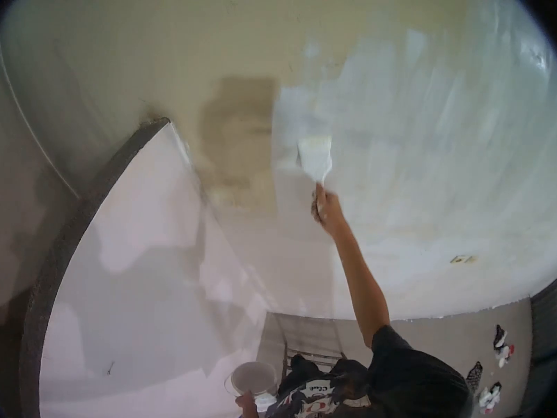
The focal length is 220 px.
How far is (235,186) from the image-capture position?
27.57 inches

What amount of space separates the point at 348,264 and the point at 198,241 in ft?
1.810

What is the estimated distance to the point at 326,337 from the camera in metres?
1.855

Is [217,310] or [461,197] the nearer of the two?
[461,197]

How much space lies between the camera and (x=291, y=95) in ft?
1.418

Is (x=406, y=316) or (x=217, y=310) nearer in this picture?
(x=217, y=310)

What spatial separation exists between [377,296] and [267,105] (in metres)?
0.480

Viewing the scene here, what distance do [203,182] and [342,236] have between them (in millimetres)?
500

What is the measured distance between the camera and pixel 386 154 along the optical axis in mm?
504

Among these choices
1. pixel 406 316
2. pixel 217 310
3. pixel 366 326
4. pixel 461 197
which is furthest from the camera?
pixel 406 316

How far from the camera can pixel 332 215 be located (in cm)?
45.1

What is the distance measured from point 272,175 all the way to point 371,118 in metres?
0.340

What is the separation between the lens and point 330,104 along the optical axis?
431mm

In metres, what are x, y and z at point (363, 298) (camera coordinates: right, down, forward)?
(0.177, 0.181, 0.389)

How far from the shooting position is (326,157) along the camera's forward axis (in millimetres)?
504

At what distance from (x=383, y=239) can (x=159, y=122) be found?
0.884m

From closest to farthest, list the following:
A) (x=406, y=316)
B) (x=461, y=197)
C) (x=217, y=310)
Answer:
(x=461, y=197)
(x=217, y=310)
(x=406, y=316)

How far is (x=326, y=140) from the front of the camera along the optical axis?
50.2cm

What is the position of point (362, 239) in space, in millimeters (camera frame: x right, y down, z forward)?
(326, 117, 783)

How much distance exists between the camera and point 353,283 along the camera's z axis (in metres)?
0.410

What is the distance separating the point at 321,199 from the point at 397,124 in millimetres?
270

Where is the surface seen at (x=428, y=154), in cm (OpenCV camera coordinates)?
(41.6, -15.1, 47.1)

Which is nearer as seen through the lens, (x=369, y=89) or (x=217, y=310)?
(x=369, y=89)
